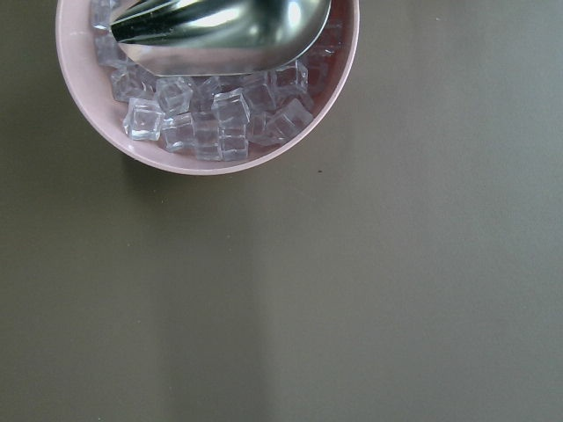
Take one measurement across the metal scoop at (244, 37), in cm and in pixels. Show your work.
Real size ≈ 13.8 cm
Edges: (115, 37), (317, 37)
Size in the image = 317 - 115 = 202 px
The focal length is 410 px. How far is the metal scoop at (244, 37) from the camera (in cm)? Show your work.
Depth = focal length * real size / size in the image = 410 * 13.8 / 202 = 28.0 cm
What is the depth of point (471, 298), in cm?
34.7
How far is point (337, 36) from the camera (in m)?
0.287
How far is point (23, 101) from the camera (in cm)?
37.1
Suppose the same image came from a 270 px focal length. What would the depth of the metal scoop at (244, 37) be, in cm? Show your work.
Depth = focal length * real size / size in the image = 270 * 13.8 / 202 = 18.4 cm
